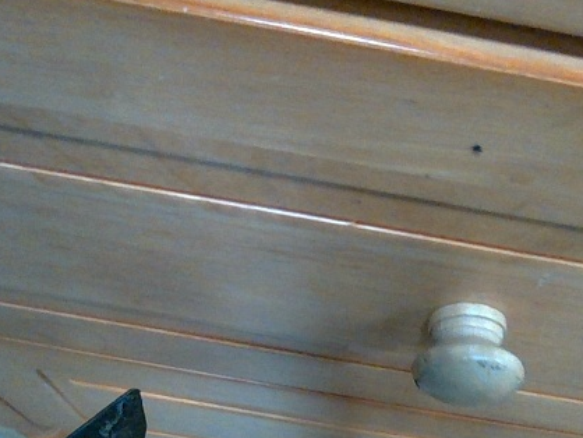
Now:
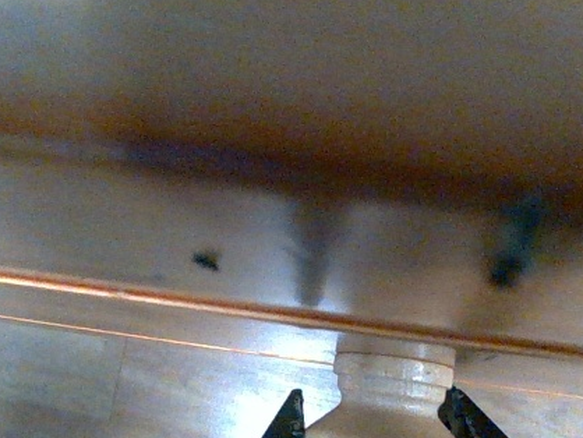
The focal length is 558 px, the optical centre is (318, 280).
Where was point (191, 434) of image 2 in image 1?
out of view
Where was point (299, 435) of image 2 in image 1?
on the gripper
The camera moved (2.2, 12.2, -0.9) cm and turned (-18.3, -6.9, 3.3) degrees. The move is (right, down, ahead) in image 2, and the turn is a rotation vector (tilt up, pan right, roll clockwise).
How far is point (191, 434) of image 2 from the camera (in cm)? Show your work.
Match in image 1: out of view, so can't triangulate
Depth by eye ≈ 42.0 cm
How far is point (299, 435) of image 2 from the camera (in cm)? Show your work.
Match in image 1: it moves with the camera, so can't triangulate
Depth by eye ≈ 8.4 cm
